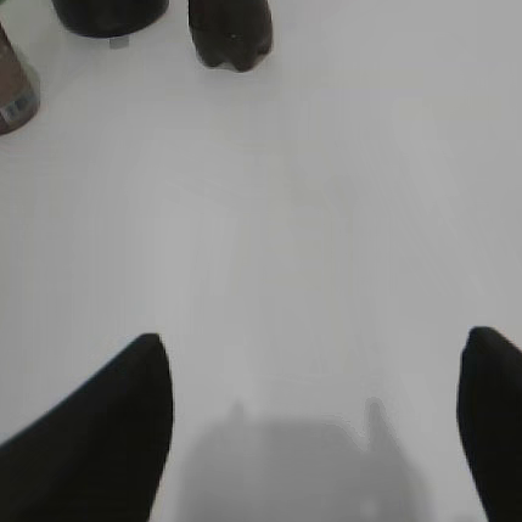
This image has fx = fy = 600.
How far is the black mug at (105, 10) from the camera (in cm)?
43.3
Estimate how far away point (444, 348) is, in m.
0.29
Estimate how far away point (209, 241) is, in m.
0.34
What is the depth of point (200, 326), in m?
0.31
